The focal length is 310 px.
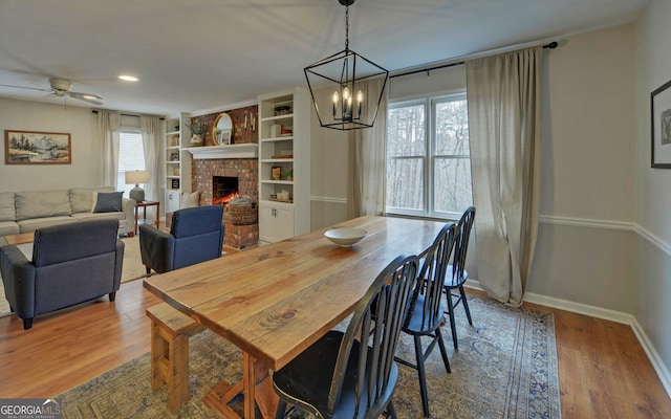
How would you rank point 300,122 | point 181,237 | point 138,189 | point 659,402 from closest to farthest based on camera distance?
1. point 659,402
2. point 181,237
3. point 300,122
4. point 138,189

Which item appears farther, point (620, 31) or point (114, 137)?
point (114, 137)

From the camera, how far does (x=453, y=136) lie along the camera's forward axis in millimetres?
3461

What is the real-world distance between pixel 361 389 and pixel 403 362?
862 mm

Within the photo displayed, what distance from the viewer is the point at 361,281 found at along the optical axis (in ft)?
4.77

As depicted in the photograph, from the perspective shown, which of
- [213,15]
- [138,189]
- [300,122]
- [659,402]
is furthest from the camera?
[138,189]

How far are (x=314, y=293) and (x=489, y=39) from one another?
9.13 feet

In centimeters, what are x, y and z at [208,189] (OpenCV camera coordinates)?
(-259, -42, 637)

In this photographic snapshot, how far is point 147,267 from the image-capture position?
3709 mm

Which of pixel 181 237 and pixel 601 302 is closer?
pixel 601 302

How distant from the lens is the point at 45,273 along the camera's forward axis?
8.14 ft

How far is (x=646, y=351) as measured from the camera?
2.17 meters

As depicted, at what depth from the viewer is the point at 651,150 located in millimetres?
2158

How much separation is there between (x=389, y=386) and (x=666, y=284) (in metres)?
1.99

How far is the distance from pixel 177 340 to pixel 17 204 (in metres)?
5.36

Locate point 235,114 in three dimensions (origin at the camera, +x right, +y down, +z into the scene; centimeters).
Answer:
(-184, -175, 577)

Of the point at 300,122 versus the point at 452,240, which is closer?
the point at 452,240

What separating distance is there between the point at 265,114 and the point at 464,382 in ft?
14.6

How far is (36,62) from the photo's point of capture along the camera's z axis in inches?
134

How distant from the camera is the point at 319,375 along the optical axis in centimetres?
122

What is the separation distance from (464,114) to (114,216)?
5667 millimetres

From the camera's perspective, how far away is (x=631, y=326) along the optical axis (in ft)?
8.30

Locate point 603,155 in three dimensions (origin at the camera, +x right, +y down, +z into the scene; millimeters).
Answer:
(2247, -453, 2627)
